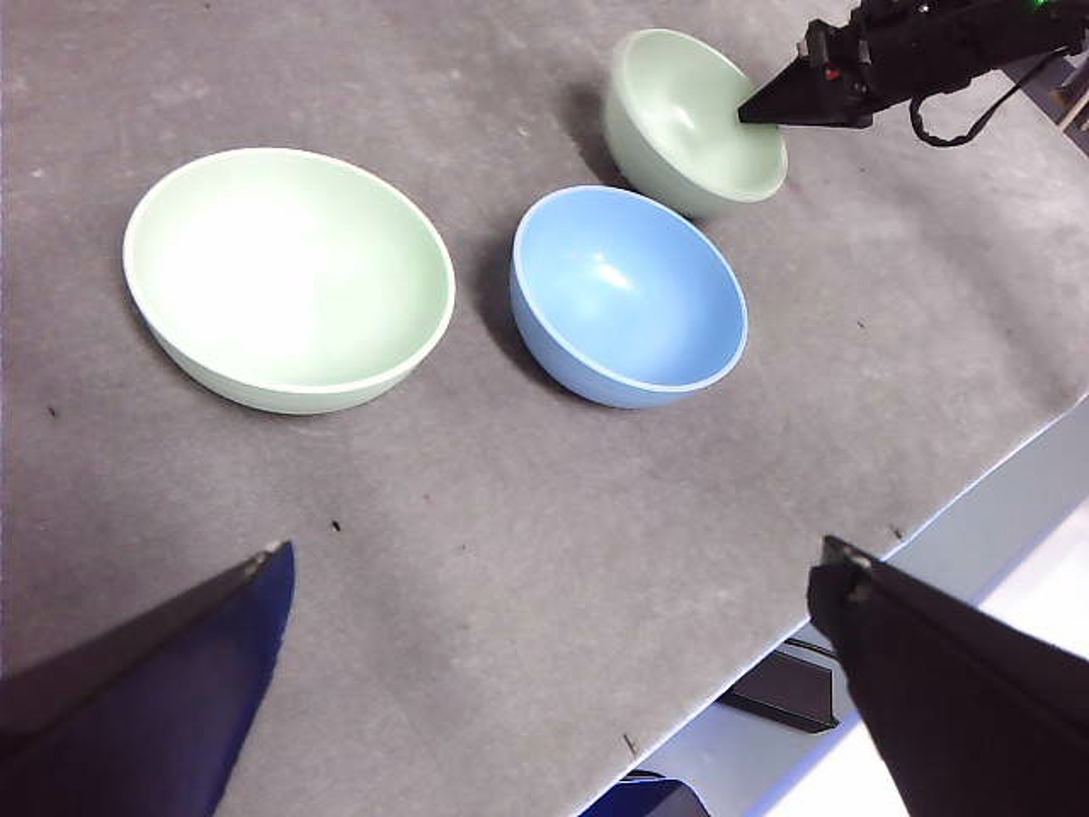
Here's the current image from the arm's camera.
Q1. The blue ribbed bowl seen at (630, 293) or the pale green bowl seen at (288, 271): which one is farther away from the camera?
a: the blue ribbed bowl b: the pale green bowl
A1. a

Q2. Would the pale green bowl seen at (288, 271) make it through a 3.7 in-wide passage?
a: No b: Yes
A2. a

